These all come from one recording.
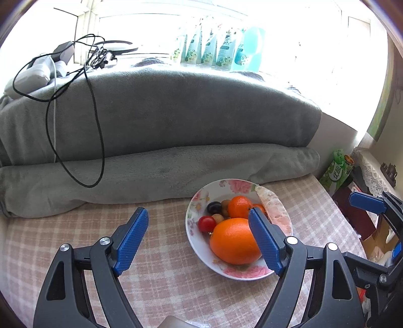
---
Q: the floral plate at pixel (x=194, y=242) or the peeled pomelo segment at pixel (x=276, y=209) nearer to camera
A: The floral plate.
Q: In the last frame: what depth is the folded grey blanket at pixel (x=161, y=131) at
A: 0.24 m.
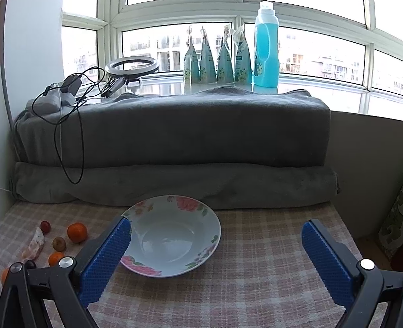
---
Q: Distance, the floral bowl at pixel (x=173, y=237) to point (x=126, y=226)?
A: 0.25 m.
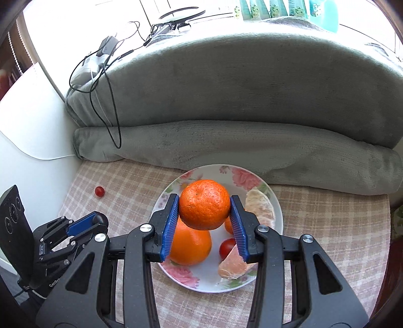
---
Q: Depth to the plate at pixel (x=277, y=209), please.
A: 0.17 m.
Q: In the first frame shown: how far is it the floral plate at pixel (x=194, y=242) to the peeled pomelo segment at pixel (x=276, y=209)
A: 0.14 m.
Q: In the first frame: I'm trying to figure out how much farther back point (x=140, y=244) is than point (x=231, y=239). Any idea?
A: 0.03 m.
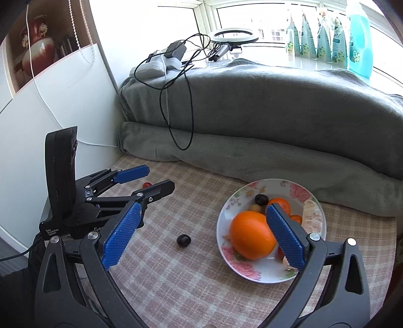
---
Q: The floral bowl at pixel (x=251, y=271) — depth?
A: 0.17 m.
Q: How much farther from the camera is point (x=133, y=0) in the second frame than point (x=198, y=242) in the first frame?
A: 0.66 m.
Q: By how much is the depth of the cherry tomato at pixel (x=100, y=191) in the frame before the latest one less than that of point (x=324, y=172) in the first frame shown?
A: 0.32 m.
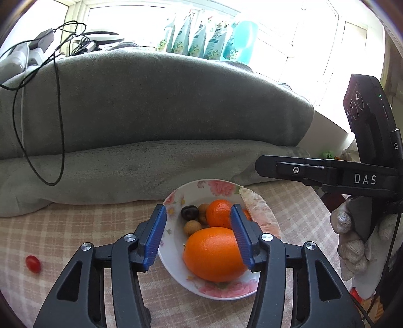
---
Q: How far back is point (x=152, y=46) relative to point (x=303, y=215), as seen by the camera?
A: 0.38 m.
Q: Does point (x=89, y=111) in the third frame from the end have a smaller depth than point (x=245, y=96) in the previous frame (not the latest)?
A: No.
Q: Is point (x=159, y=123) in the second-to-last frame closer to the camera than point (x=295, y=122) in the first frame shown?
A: No.
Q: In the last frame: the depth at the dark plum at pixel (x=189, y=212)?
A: 0.19 m.
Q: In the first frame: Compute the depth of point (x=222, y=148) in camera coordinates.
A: 0.28 m.
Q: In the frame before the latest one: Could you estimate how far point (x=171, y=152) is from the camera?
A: 0.37 m.
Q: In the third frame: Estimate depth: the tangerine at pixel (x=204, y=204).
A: 0.10 m.
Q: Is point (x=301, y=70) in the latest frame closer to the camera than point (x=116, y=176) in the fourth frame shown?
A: No.
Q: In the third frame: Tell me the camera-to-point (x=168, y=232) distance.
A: 0.08 m.
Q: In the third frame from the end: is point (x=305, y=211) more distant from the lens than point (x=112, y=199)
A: No.
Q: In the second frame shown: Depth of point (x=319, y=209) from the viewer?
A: 0.37 m.
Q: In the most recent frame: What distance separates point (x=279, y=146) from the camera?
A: 0.34 m.
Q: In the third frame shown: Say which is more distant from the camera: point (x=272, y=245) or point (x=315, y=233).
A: Point (x=315, y=233).
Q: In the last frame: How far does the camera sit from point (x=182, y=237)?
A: 0.19 m.
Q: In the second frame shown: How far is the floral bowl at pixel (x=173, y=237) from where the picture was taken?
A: 0.34 m.
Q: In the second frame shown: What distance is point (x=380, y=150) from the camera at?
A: 0.38 m.
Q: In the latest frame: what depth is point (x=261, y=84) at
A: 0.22 m.
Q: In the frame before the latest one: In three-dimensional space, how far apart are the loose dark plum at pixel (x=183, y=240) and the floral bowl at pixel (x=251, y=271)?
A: 0.12 m.
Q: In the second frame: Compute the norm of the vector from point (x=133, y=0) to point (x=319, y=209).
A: 1.29 m.
